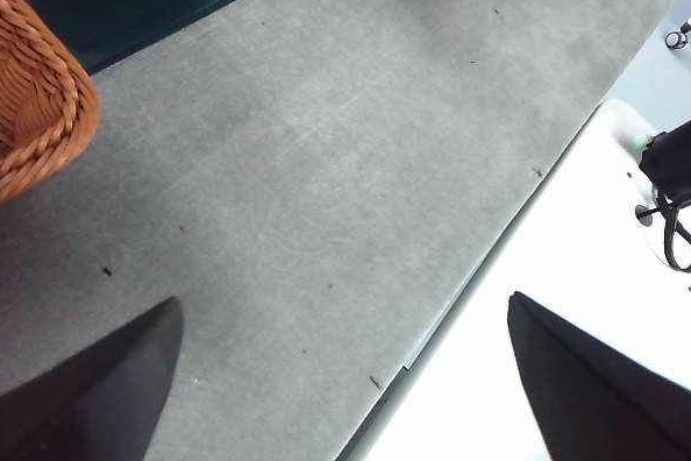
[INFO] in-plane offset from the tool axis to the dark teal plate at (107, 15): 148 millimeters to the left; 53 millimeters up
